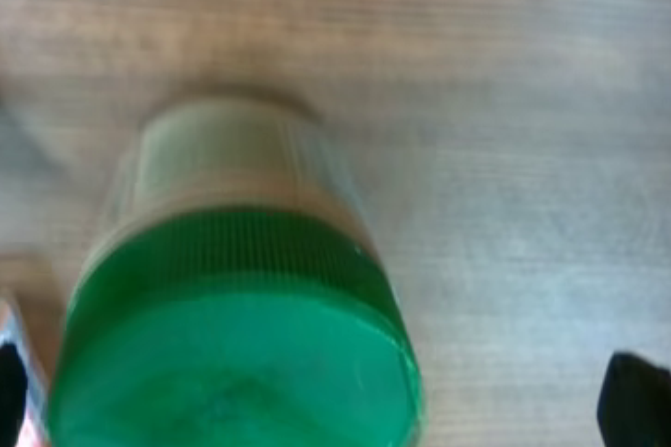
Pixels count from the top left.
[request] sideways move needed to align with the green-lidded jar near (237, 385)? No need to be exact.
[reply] 1 cm to the left, approximately.
